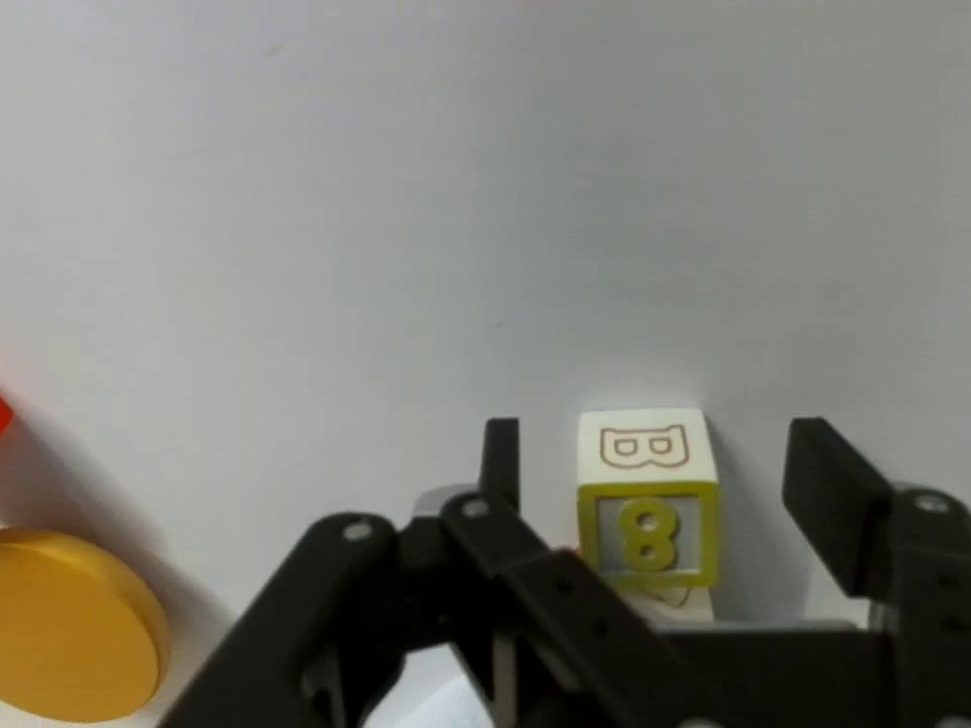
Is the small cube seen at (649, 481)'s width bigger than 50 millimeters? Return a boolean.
False

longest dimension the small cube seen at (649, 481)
41 millimeters.

